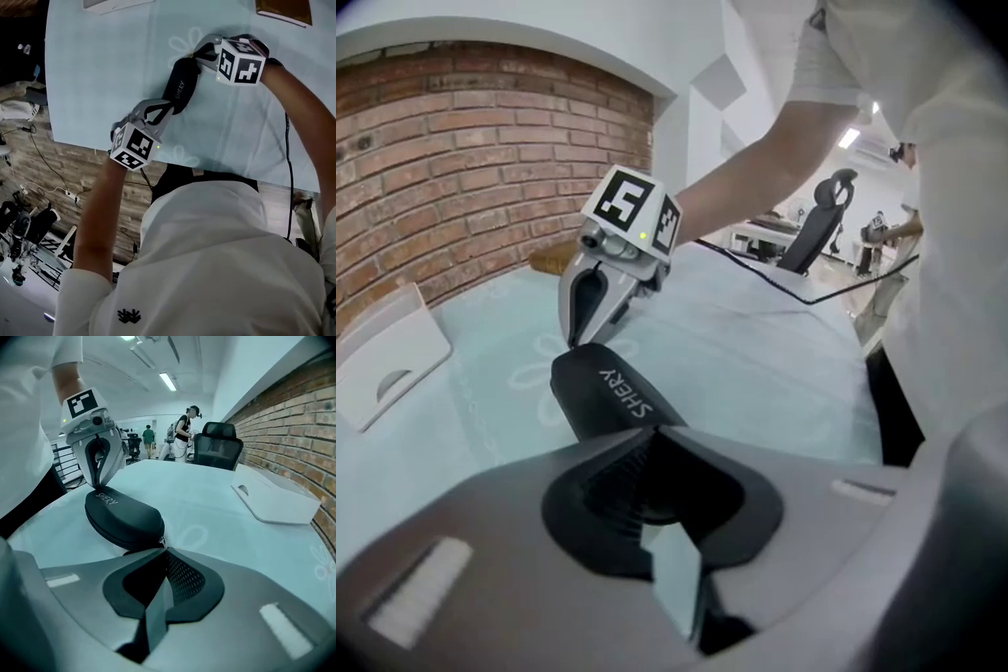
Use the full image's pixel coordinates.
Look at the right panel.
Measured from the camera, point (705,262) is 53.5 cm away.
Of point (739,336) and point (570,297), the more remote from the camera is point (739,336).
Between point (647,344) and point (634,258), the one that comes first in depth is point (634,258).
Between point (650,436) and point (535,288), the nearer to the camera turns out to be point (650,436).
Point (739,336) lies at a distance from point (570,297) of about 23.2 cm.
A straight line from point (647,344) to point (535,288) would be 30.1 cm long.
